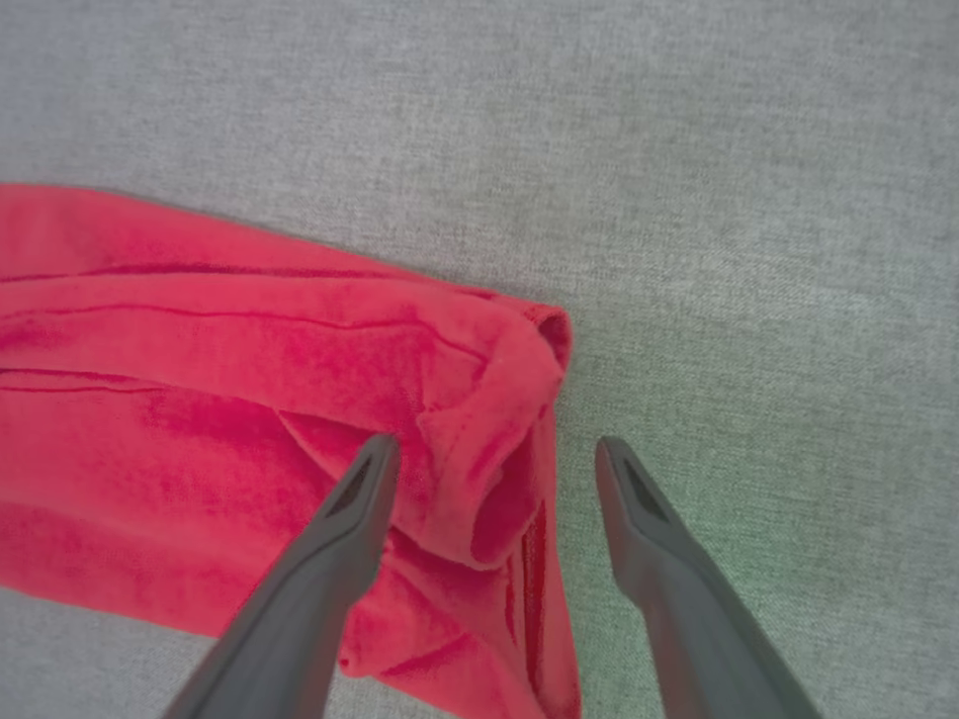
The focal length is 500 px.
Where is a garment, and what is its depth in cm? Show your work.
Position in the image: (145, 405)
Endpoints: (165, 625), (268, 233)
Span in the image = sqrt((268 - 165)**2 + (625 - 233)**2) = 405 px
Real span ~ 11.4 cm
Depth = focal length * real span / span in the image = 500 * 11.4 / 405 = 14.1 cm
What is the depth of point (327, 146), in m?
0.149
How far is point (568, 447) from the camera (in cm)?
13.2
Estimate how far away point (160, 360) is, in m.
0.128
